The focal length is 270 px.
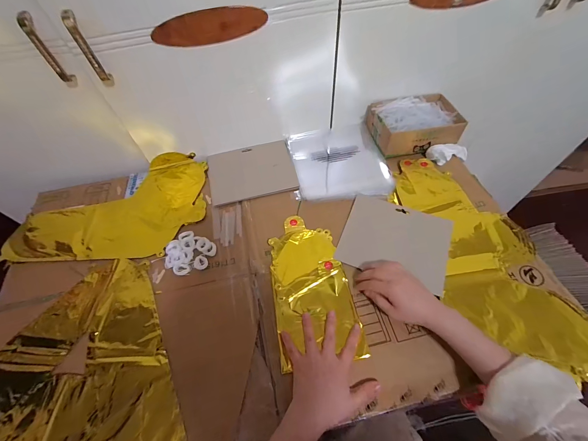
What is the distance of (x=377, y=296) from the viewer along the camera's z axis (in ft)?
1.45

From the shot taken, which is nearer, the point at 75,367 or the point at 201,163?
the point at 75,367

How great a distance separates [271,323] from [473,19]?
1387 mm

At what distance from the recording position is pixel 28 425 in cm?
39.9

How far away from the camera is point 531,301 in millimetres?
457

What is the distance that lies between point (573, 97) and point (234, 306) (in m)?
1.35

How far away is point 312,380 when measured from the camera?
396 mm

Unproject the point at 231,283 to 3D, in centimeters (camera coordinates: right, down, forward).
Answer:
(-11.5, 11.5, 50.1)

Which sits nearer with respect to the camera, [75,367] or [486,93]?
[75,367]

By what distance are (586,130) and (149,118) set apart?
1433mm

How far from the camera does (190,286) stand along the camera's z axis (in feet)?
1.65

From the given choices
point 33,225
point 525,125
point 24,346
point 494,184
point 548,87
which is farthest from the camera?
point 494,184

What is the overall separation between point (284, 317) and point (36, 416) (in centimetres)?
39.2

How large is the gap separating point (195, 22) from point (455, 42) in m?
1.20

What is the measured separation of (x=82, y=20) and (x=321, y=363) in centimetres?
67.1

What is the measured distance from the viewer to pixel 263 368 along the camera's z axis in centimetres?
42.8

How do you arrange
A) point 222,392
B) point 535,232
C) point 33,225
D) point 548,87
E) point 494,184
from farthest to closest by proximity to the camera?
point 494,184 → point 548,87 → point 535,232 → point 33,225 → point 222,392

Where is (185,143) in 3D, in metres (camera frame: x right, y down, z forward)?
(-0.259, -0.183, 0.648)

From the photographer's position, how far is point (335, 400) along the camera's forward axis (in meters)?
0.39

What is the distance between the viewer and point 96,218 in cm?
60.6

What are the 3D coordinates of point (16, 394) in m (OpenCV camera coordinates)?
(-0.438, 0.275, 0.429)

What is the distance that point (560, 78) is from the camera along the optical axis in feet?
3.23

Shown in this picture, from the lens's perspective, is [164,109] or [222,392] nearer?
[222,392]
